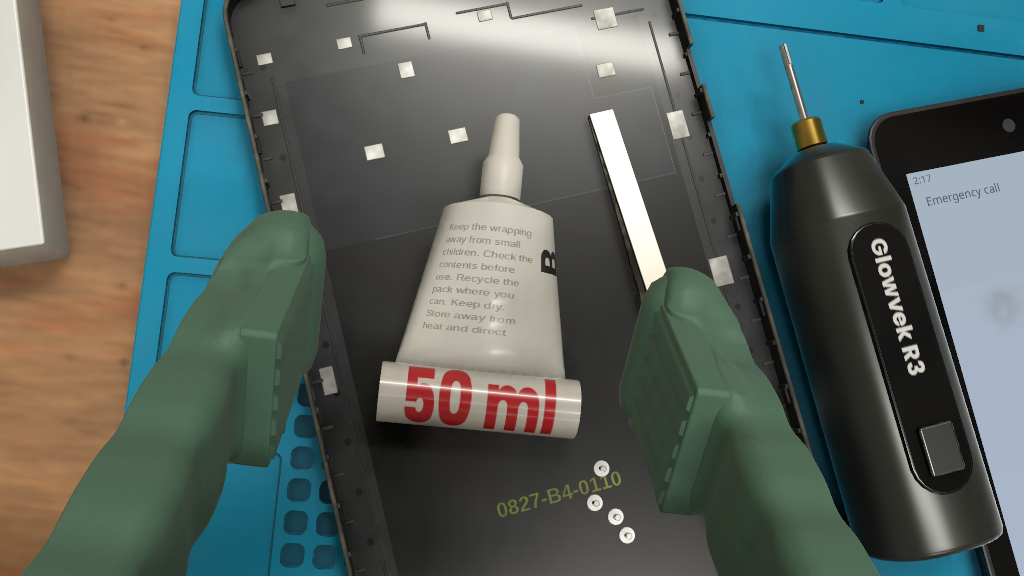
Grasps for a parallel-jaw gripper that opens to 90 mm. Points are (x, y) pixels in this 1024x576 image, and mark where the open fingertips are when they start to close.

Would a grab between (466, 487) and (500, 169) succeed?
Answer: Yes

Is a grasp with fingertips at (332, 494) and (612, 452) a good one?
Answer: No

